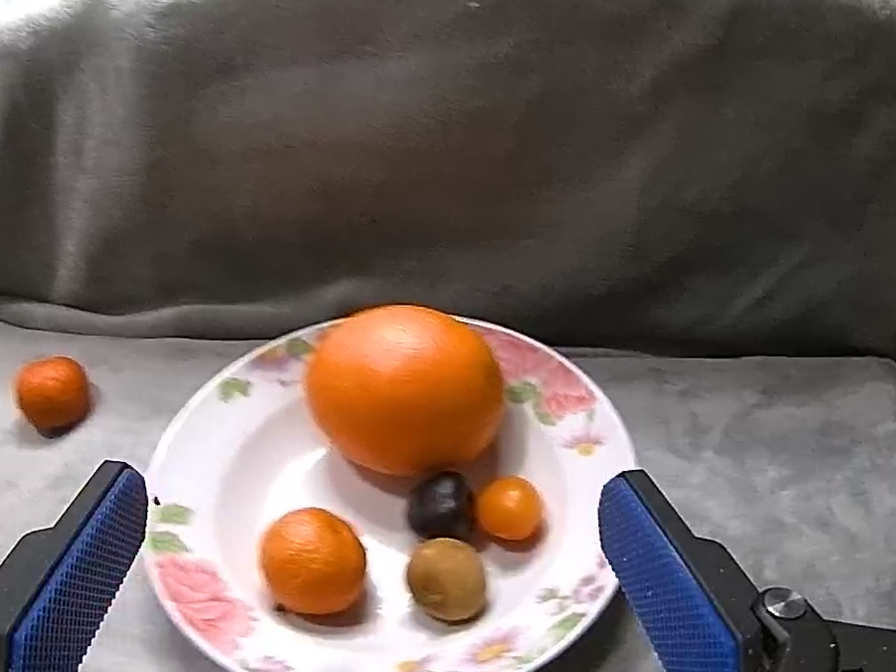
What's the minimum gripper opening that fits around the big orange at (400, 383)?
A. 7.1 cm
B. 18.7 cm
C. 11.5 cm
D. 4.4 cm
A
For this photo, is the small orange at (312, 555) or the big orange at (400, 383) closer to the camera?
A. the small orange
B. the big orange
A
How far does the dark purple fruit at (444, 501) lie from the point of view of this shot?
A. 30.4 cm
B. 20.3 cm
B
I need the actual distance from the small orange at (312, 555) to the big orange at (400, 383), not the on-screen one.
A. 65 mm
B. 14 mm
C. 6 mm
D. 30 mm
A
